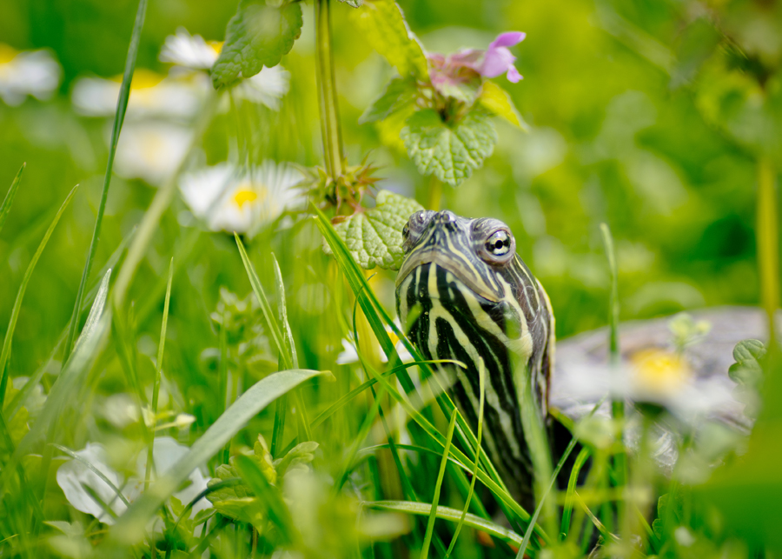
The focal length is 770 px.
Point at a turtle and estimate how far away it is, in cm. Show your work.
Location: (518, 322)
Edge pixels: (398, 281), (745, 432)
Size in the image = √((745 - 398)² + (432 - 281)²) = 378 px
Real size ≈ 9.5 cm
Depth = focal length · real size / size in the image = 770 · 9.5 / 378 = 19.4 cm
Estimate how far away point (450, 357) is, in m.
0.194
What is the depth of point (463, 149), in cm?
18.8
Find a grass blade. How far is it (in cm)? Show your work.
Location: (156, 373)
Edge pixels: (144, 489), (172, 256)
Size in the image = √((172 - 144)² + (489 - 256)²) = 235 px
Real size ≈ 5.3 cm
Depth = focal length · real size / size in the image = 770 · 5.3 / 235 = 17.4 cm
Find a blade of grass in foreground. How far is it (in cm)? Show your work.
Location: (390, 349)
Edge pixels: (312, 206), (523, 519)
Size in the image = √((523 - 312)² + (519 - 206)²) = 377 px
Real size ≈ 8.5 cm
Depth = focal length · real size / size in the image = 770 · 8.5 / 377 = 17.4 cm
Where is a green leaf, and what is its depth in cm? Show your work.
Location: (206, 450)
Edge pixels: (110, 541), (300, 369)
Size in the image = √((300 - 110)² + (541 - 369)²) = 256 px
Real size ≈ 4.7 cm
Depth = focal length · real size / size in the image = 770 · 4.7 / 256 = 14.1 cm
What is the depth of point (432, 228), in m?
0.178
